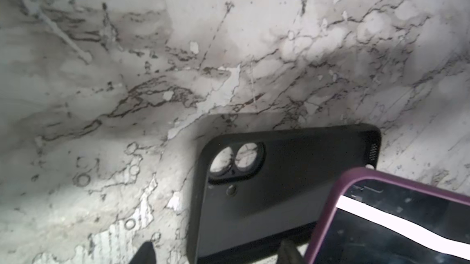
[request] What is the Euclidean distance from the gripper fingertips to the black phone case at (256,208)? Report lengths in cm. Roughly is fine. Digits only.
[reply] 7
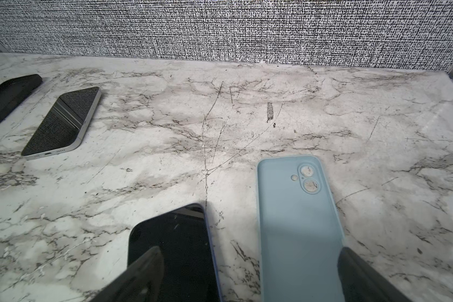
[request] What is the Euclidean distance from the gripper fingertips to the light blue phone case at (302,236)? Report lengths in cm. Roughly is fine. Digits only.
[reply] 9
